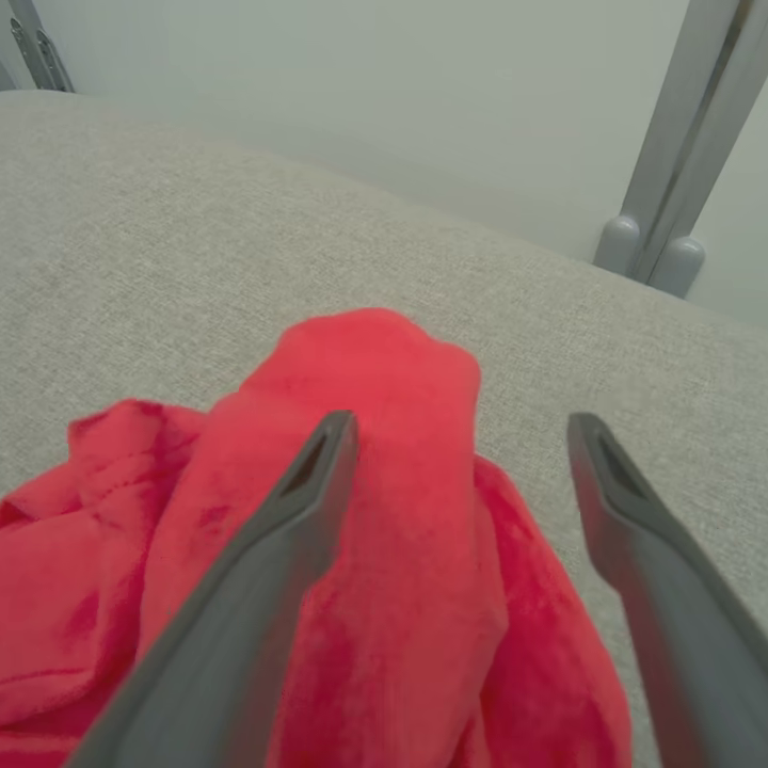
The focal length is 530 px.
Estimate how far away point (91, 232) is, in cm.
28.6
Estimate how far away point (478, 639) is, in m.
0.100
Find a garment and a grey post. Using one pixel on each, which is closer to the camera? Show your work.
Garment: at (402, 362), depth: about 13.4 cm
Grey post: at (667, 203), depth: about 52.3 cm
Depths: 13.4 < 52.3
Closer to the camera: garment
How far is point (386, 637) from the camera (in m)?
0.100
